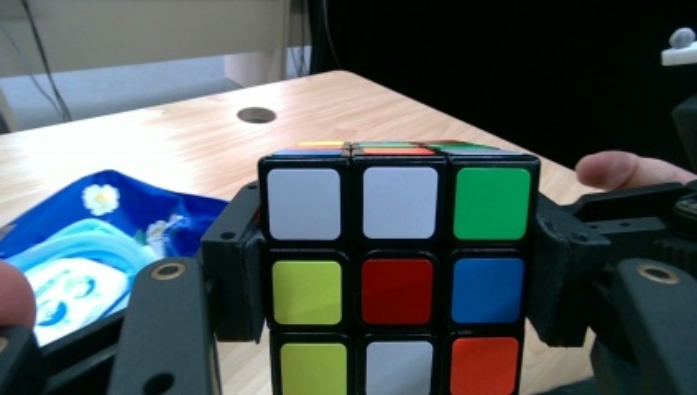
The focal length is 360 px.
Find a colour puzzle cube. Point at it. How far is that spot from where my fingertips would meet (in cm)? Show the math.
Where the fingertips would meet: pixel (378, 221), depth ≈ 11.4 cm
Colour puzzle cube: pixel (395, 218), depth ≈ 7.8 cm
Ahead = object depth - fingertip depth = 7.8 - 11.4 = -3.6 cm
Right of the fingertips ≈ 0.1 cm
Down from the fingertips ≈ -0.3 cm
Total distance = sqrt(ahead^2 + right^2 + down^2) = sqrt((-3.6)^2 + 0.1^2 + (-0.3)^2) = 3.6 cm
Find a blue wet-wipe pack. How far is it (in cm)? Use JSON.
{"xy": [112, 224], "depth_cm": 23.4}
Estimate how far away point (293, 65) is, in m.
1.98
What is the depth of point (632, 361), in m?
0.06
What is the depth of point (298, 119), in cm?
46.7
